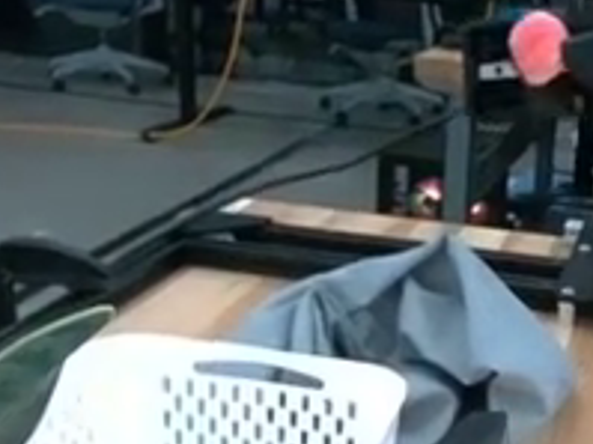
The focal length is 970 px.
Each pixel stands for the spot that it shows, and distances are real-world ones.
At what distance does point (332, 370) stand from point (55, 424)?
0.12m

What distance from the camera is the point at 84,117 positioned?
16.657 feet

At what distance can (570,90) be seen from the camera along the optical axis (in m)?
0.52

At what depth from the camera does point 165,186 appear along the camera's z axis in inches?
163.24

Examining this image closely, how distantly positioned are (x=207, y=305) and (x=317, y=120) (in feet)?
13.74

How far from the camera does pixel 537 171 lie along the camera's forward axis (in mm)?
3053

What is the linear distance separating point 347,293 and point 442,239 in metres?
0.07

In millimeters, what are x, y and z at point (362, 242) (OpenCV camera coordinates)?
(58, 18, 836)

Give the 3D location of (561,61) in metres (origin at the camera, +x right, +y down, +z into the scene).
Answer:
(0.138, -0.085, 0.496)

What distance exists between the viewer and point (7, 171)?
14.136 feet

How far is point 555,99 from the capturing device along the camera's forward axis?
0.53 metres

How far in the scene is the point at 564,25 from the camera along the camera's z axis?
0.52 metres

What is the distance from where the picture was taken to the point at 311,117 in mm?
4907

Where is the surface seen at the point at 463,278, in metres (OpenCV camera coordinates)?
(0.099, 0.033, 0.568)

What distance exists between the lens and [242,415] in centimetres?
46.6
